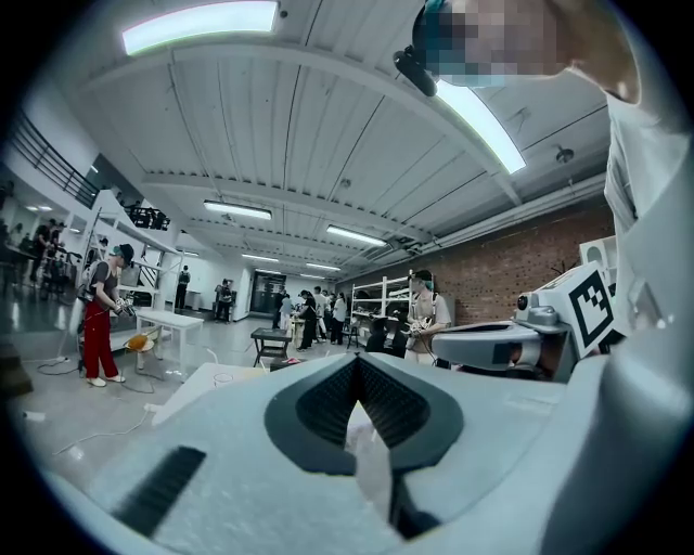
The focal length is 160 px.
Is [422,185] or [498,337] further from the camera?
[422,185]

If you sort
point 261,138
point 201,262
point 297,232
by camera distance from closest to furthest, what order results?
1. point 261,138
2. point 297,232
3. point 201,262

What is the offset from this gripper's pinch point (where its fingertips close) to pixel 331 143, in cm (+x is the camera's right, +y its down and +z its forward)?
(-23.6, -152.9, 143.5)

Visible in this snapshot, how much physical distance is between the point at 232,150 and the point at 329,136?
126.0 centimetres

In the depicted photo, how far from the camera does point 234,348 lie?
2907 millimetres

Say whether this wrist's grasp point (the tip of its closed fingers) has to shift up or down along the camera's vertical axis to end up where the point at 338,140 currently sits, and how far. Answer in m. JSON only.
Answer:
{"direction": "up", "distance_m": 1.532}

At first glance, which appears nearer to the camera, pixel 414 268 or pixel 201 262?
pixel 414 268

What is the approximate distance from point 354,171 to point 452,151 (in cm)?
123.9

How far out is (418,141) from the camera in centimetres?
140.8

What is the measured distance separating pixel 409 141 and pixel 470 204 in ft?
5.228

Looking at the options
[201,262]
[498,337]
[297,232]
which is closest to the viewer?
[498,337]

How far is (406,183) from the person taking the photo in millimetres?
2094

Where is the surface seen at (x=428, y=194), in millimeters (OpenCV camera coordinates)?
(1185, -1242, 2246)

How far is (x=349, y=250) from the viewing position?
4.768 m

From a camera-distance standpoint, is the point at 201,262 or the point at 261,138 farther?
the point at 201,262

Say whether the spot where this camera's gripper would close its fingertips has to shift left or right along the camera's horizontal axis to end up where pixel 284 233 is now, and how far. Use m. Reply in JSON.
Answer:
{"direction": "left", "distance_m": 1.757}

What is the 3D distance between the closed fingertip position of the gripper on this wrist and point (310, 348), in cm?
428.3

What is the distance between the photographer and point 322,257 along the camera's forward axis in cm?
542.3

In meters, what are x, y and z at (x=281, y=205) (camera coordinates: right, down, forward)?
(-1.311, -1.307, 2.802)

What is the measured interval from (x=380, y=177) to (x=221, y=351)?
13.476ft

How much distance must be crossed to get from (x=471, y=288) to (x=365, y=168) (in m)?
2.609

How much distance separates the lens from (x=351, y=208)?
2740 millimetres

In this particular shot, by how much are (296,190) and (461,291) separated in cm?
336.3

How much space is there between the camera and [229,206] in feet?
7.128

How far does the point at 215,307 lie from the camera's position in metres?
4.735

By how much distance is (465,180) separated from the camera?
1.802 meters

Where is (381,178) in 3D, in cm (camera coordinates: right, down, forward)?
(40.5, -133.3, 205.0)
